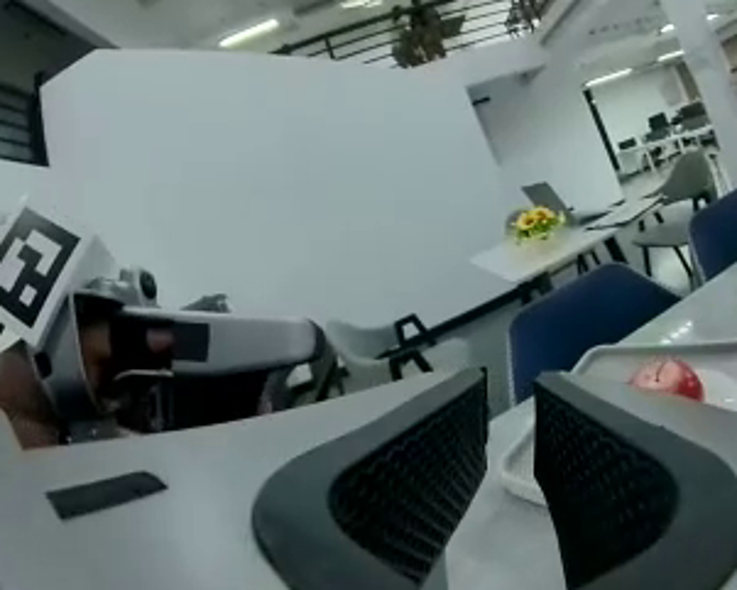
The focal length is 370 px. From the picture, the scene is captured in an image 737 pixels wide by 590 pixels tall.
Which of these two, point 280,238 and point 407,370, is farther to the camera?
point 280,238

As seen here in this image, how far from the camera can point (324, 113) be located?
2769 mm

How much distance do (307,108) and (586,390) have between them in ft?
10.123

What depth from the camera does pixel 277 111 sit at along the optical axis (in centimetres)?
274.6

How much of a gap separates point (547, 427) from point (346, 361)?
4.837 feet

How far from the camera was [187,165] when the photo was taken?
2.786m

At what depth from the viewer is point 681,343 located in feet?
1.238

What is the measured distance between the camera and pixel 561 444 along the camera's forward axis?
8.9cm

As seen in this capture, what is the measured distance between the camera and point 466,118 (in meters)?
2.820

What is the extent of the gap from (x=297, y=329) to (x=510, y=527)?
1.040 ft

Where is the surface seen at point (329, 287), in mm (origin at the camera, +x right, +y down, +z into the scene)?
(-300, -53, 2996)

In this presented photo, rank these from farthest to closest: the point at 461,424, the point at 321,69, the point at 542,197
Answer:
the point at 321,69 → the point at 542,197 → the point at 461,424

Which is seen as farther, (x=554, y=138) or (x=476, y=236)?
(x=554, y=138)

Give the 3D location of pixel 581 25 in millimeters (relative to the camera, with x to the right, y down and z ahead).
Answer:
(2254, -3032, 2949)

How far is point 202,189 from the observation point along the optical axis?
282.2 cm

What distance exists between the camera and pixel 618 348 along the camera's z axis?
0.464m

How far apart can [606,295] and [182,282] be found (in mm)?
2984

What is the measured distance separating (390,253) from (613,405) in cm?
292.7

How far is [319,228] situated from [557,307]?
7.991 ft

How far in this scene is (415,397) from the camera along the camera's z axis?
4.02 inches

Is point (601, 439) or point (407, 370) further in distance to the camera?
point (407, 370)

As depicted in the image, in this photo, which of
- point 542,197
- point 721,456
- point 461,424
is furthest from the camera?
point 542,197

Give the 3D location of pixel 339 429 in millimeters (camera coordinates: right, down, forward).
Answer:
(-7, 31, 89)
